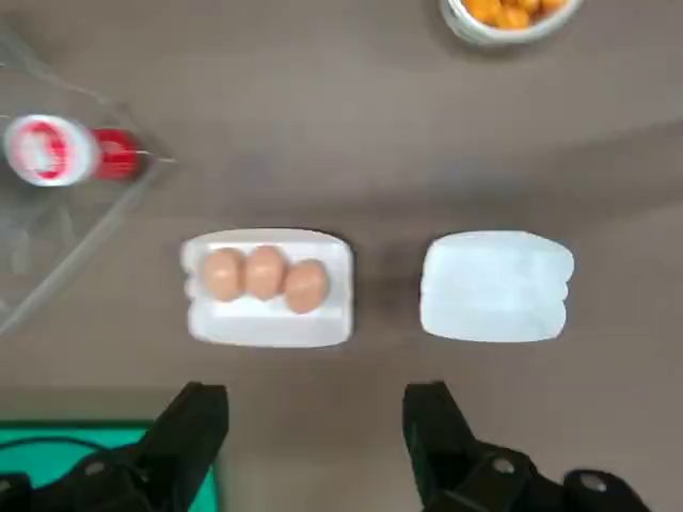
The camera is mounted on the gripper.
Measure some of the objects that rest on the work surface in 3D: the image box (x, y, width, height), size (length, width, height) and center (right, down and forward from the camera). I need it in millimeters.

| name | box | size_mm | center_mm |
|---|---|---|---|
| white rectangular tray | [181, 228, 172, 120] | [181, 128, 18] | [-80, 35, 450] |

